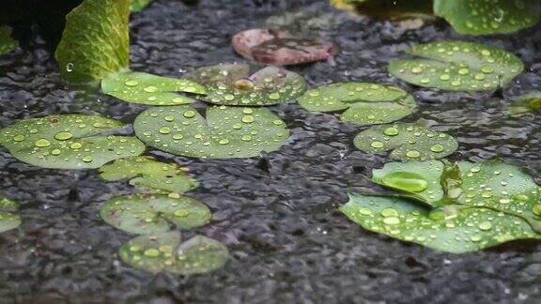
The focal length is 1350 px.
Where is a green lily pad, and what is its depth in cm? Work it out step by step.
Position in the image: (436, 224)
Opposite edges: (340, 209), (539, 237)
Apparent span = √((539 − 340)² + (237 − 209)²) = 201 px
Physical span ≈ 14.0 cm
Distance = focal length × physical span ÷ apparent span = 1350 × 14.0 ÷ 201 = 94.0 cm
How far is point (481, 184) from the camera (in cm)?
98.6
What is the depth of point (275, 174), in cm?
101.0
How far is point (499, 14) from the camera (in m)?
1.271
